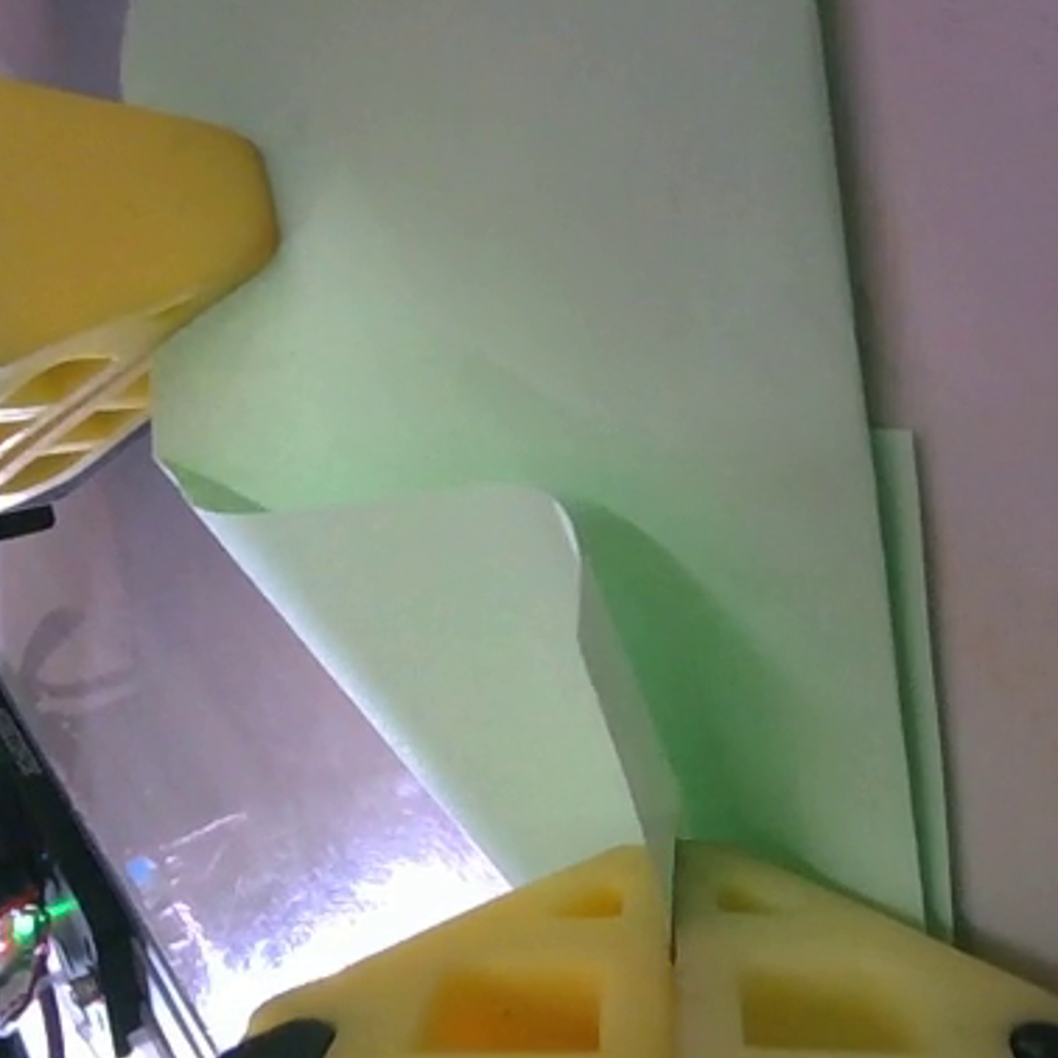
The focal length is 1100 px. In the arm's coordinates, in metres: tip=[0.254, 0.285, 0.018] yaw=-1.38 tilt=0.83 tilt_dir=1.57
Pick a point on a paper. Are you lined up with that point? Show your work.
Paper: pixel (549, 256)
Going straight down, the gripper lands at: (740, 859)
Error right in the picture ≈ -0.024 m
Error up in the picture ≈ 0.051 m
Picture right, in the arm's axes = (cos(yaw), sin(yaw)) = (cos(-1.38), sin(-1.38)) = (0.190, -0.982)
Picture up, in the arm's axes = (-sin(yaw), cos(yaw)) = (0.982, 0.190)
Move = error right * picture right + error up * picture up = -0.024 * (0.190, -0.982) + 0.051 * (0.982, 0.190) = (0.046, 0.033) m
Goal = tip + move = (0.254, 0.285) + (0.046, 0.033) = (0.300, 0.318) m
Distance to move = sqrt(0.046^2 + 0.033^2) = 0.057 m
Lined up (within 0.02 m)? 0.057 >= 0.02, so no
